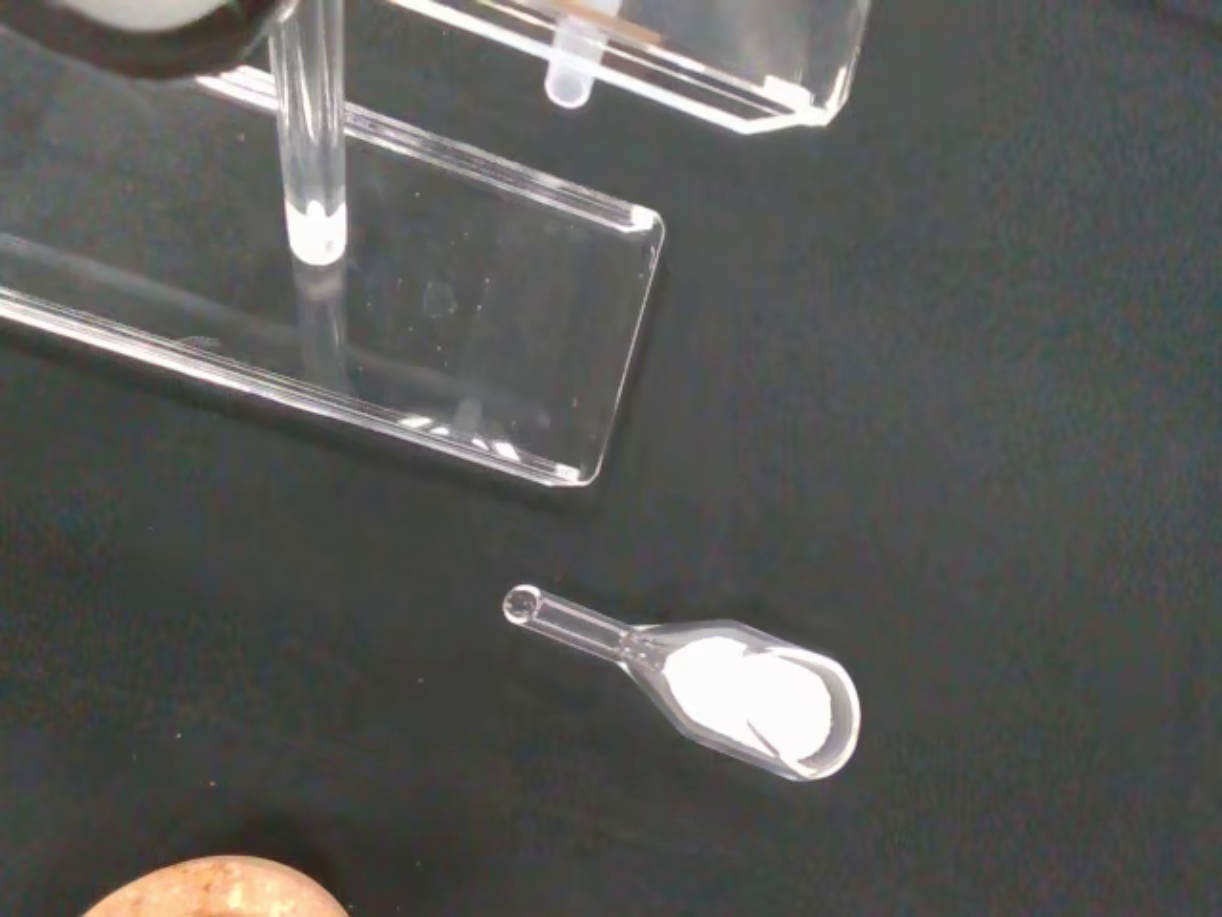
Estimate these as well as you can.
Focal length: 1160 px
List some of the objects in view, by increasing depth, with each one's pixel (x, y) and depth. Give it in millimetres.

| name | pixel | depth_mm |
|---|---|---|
| clear acrylic stand | [737, 65] | 182 |
| clear plastic tube | [569, 81] | 248 |
| clear plastic tube | [306, 50] | 254 |
| white powder | [734, 694] | 335 |
| clear glass scoop | [743, 692] | 335 |
| clear acrylic stand | [281, 239] | 351 |

